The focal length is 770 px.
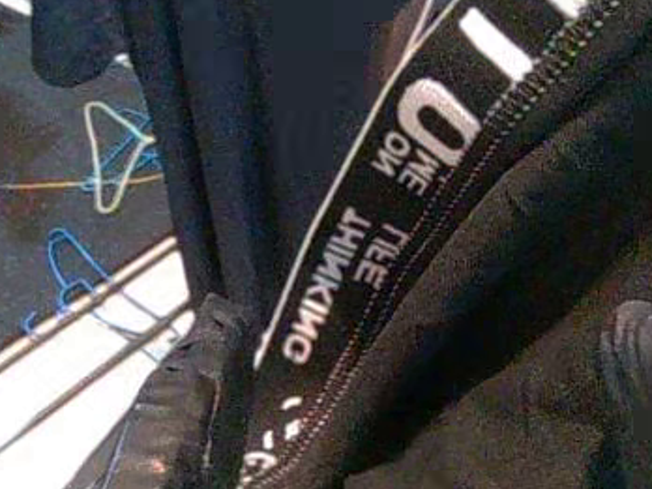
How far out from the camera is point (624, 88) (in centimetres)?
11.5

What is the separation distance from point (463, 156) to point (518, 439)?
5.0cm

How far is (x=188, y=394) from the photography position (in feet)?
0.27

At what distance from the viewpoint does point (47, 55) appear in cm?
70.2

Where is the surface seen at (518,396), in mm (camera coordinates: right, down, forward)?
(34, 27, 133)

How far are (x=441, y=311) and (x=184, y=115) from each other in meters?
0.68

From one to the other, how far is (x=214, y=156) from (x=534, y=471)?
0.70m

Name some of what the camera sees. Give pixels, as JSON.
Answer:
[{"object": "waistband", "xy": [486, 109]}]

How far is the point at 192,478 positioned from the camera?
74mm

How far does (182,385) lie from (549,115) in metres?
0.07

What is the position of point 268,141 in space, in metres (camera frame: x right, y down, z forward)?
(-0.058, -0.105, 0.781)

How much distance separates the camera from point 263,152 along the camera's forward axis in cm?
79.2

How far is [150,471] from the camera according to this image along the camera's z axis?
2.81 inches

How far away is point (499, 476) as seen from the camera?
0.13 metres

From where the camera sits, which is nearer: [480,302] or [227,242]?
[480,302]

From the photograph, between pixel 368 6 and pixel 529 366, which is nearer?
pixel 529 366

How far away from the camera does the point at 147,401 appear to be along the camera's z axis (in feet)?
0.27

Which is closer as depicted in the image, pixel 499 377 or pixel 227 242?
pixel 499 377
